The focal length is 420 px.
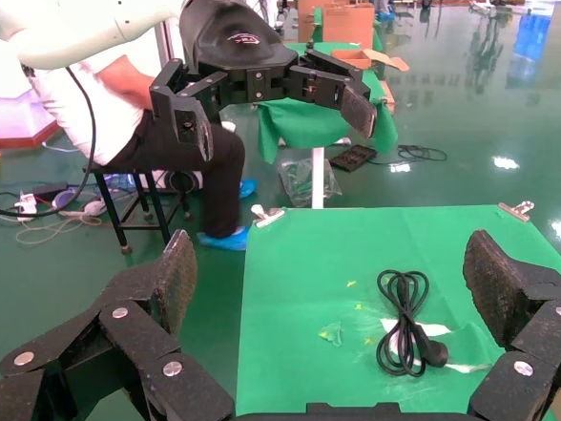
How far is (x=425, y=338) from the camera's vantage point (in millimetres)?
636

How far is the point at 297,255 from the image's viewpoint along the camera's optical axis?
2.782 ft

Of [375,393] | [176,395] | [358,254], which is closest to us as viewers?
[176,395]

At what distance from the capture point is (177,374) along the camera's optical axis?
0.080 meters

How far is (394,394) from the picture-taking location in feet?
1.878

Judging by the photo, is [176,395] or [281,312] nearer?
[176,395]

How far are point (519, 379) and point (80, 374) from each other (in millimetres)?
89

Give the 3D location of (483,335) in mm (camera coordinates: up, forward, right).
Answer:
(-198, 637, 320)

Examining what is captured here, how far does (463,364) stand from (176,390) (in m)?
0.632

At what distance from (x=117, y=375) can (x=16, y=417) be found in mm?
24

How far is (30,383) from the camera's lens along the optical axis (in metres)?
0.081

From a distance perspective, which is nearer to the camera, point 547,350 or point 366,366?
point 547,350

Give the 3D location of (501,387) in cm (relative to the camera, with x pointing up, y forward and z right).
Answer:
(-3.2, 7.2, 4.0)

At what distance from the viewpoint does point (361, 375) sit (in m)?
0.603

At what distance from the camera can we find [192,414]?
71mm

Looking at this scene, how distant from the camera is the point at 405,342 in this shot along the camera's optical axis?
2.091 feet

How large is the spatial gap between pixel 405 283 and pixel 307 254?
8.11 inches

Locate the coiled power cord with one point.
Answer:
[409, 322]
